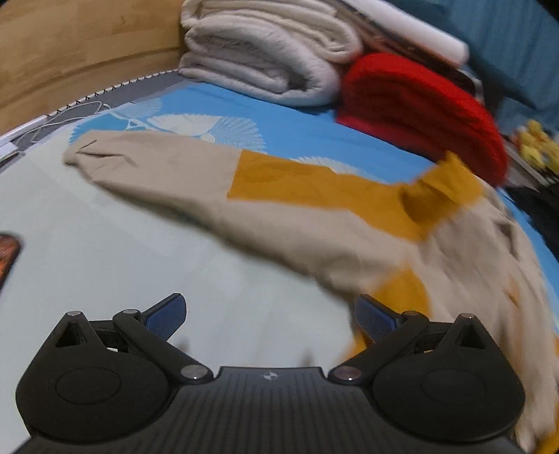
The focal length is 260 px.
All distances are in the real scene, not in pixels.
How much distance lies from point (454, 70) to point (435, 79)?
12.1 cm

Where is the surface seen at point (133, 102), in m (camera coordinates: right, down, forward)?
(-0.371, -0.349, 0.549)

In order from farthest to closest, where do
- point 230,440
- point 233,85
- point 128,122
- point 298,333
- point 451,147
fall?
point 233,85 > point 451,147 > point 128,122 > point 298,333 > point 230,440

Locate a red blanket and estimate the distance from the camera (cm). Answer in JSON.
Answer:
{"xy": [418, 100], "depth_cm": 52.1}

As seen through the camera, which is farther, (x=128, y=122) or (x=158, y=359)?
(x=128, y=122)

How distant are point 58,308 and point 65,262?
0.059 m

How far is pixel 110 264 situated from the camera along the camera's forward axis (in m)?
0.239

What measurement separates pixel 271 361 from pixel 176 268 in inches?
5.27

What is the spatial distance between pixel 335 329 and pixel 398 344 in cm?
17.8

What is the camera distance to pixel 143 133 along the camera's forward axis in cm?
38.6

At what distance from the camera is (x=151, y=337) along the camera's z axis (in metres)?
0.074

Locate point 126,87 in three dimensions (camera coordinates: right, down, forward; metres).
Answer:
(-0.450, -0.449, 0.604)

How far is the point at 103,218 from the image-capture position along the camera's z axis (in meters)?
0.278

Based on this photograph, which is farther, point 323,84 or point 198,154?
point 323,84

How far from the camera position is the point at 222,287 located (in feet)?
0.821

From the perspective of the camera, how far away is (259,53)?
614 mm

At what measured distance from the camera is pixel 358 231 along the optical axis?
0.289 meters

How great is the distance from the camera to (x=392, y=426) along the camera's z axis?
0.039m

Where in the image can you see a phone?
(6, 250)
